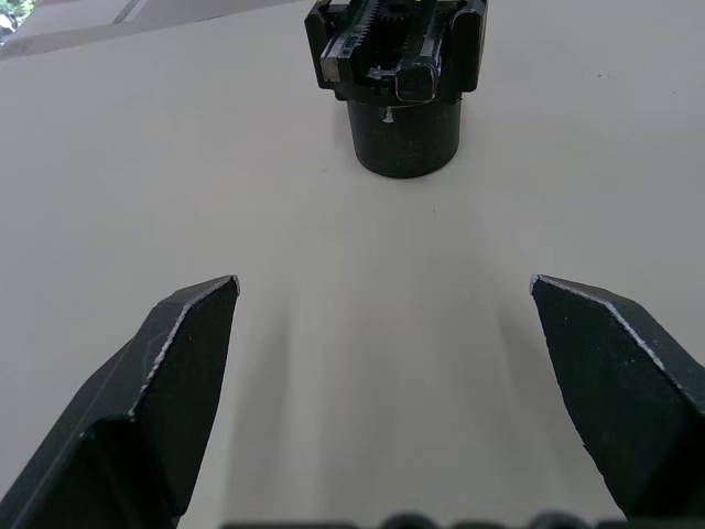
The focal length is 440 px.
1. Where along the depth axis is the spot at (382,347), counting from the camera (cm)?
13.7 cm
2. Where along the depth axis is the spot at (117,405), counting from the camera (cm)?
5.8 cm
3. Where along the depth axis is the spot at (378,179), counting from the camera (cm)?
18.9 cm
4. Where along the depth axis is the spot at (607,468), counting from the camera (cm)?
7.3 cm
5. Where along the depth axis is the spot at (508,417), counting from the camera (cm)?
11.4 cm
6. Where along the depth axis is the spot at (448,36), counting from the camera (cm)?
14.2 cm
